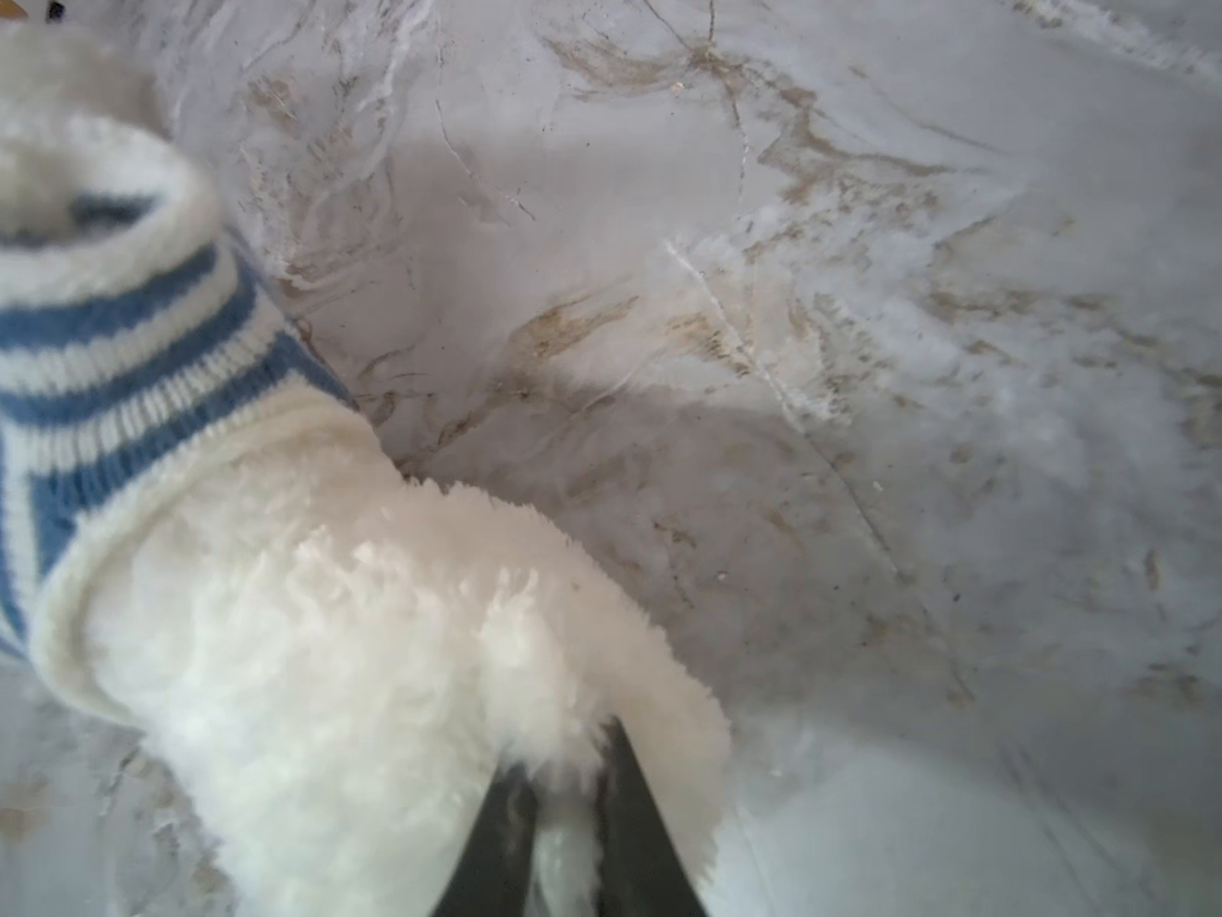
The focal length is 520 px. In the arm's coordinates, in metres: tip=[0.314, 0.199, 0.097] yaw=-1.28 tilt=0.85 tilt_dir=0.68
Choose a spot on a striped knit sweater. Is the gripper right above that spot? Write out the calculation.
Striped knit sweater: pixel (77, 294)
Where the gripper would land: (662, 692)
Offset right in the picture ≈ -0.074 m
Offset up in the picture ≈ 0.076 m
Picture right, in the arm's axes = (cos(yaw), sin(yaw)) = (cos(-1.28), sin(-1.28)) = (0.287, -0.958)
Picture up, in the arm's axes = (-sin(yaw), cos(yaw)) = (0.958, 0.287)
Move = offset right × picture right + offset up × picture up = -0.074 × (0.287, -0.958) + 0.076 × (0.958, 0.287) = (0.052, 0.093) m
Goal = tip + move = (0.314, 0.199) + (0.052, 0.093) = (0.366, 0.292) m
Distance to move = √(0.052² + 0.093²) = 0.107 m
Lined up (within 0.02 m)? 0.107 ≥ 0.02, so no
